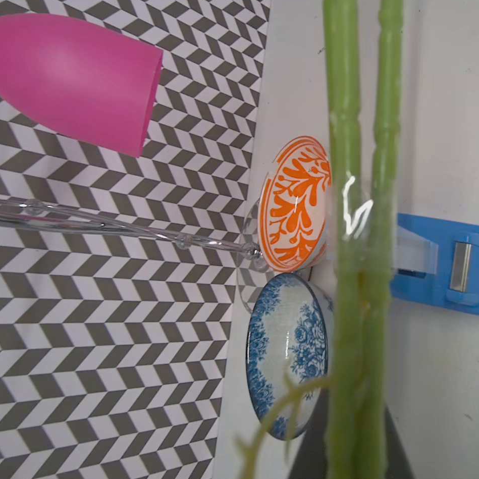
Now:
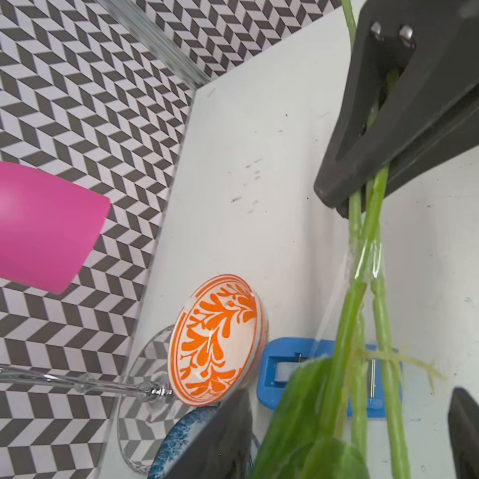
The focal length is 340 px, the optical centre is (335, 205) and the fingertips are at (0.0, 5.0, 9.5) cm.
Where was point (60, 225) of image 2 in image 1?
[113, 81]
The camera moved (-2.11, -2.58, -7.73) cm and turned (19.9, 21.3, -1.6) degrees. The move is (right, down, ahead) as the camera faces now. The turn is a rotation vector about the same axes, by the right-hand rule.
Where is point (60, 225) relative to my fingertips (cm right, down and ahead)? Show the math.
Same point in image 1: (113, 81)
Lens distortion: small
With the camera's turn undone = (113, 81) rotated by (-19.9, -21.3, 1.6) degrees = (-100, 172)
Disparity in x = -100 - 60 = -160 px
Pixels from centre = -100 - 335 = -435 px
Depth = (focal length × move right - pixels from centre × move ahead) / disparity = (340 × (-2.11) - (-435) × (-7.73)) / (-160) = (-717.4 - 3362.55) / (-160) = -4079.95 / (-160) = 25.5 cm
Right of the camera ≈ -20.8 cm
Down from the camera ≈ 1.5 cm
Offset = (right, down, depth) - fingertips = (-20.8, 1.5, 25.5) - (0.0, 5.0, 9.5) = (-20.8, -3.5, 16.0) cm
Would closing now pinch that exact spot? no
